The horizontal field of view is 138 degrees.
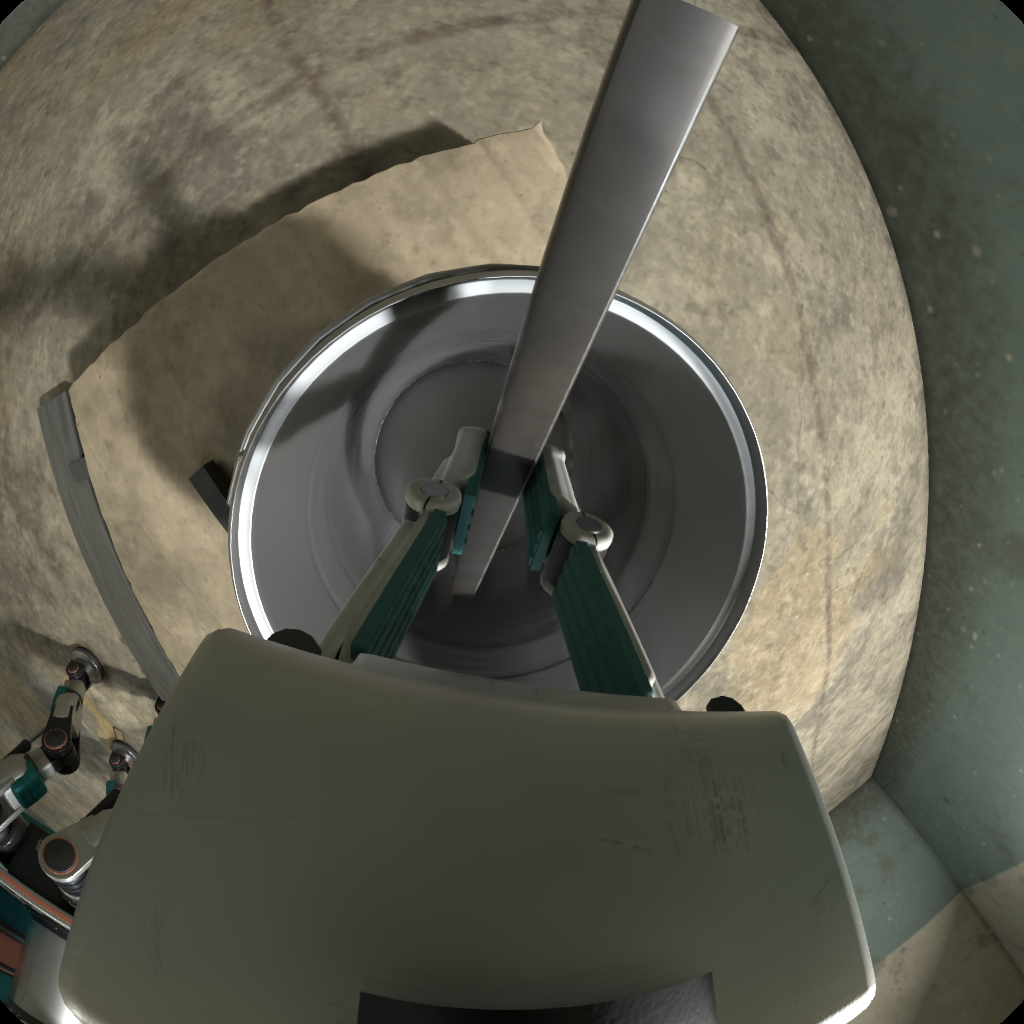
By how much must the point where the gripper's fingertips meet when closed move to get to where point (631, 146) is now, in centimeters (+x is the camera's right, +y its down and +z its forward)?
(2.7, -6.0, -11.1)

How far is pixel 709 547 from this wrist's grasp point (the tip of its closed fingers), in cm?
15.4

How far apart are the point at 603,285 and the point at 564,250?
13mm

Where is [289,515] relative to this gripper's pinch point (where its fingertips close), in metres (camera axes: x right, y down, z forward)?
(-0.120, 0.015, 0.041)

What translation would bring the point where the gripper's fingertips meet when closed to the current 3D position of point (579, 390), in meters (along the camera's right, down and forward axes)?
(0.057, -0.085, 0.162)

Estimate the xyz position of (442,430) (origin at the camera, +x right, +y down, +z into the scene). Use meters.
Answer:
(-0.068, -0.080, 0.410)

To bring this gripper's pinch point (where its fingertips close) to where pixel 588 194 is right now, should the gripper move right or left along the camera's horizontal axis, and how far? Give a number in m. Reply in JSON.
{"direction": "right", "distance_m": 0.019}

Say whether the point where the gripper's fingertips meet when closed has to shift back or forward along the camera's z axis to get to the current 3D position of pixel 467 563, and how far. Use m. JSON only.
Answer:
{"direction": "forward", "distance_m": 0.090}

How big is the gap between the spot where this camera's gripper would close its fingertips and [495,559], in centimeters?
28.9

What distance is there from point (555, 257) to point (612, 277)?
0.015 meters

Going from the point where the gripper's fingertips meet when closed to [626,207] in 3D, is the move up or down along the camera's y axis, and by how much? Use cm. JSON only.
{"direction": "up", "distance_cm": 5.3}

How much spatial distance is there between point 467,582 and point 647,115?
277mm

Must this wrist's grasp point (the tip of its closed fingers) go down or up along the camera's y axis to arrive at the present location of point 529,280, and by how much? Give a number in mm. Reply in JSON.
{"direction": "up", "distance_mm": 80}

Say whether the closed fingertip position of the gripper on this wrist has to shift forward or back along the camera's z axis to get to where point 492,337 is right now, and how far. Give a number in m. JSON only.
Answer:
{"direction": "forward", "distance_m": 0.075}

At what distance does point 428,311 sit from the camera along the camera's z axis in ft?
0.522

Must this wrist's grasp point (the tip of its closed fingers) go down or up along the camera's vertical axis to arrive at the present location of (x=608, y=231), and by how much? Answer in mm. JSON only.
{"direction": "up", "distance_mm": 50}

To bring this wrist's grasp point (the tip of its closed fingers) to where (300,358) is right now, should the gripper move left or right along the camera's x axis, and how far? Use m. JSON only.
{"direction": "left", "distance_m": 0.087}

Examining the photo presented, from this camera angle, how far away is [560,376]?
12.3cm

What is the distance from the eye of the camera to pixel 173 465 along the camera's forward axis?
1.210ft

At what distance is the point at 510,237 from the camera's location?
14.01 inches
